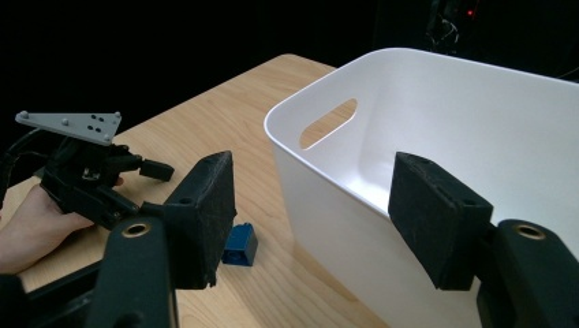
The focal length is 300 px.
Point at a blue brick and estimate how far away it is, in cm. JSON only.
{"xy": [239, 245], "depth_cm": 28.3}
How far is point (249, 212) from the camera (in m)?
0.353
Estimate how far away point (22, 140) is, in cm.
29.1
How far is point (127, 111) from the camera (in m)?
0.854
